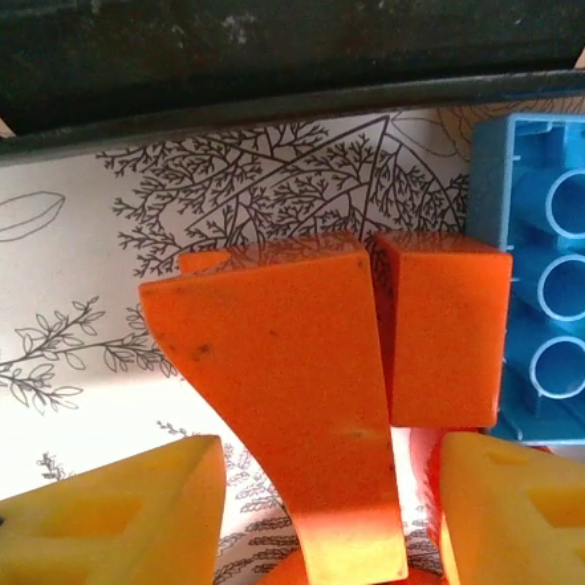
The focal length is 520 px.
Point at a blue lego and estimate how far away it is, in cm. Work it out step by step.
Pixel: (568, 190)
Edges: (550, 444), (576, 116)
Size in the image = √((576 - 550)² + (444 - 116)²) = 329 px
Actual size ≈ 6.3 cm
Distance = focal length · actual size / size in the image = 520 · 6.3 / 329 = 10.0 cm
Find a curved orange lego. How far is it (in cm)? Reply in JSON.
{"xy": [271, 332], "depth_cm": 8.5}
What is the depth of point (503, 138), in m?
0.093
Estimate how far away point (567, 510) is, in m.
0.071
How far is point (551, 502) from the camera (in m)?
0.071
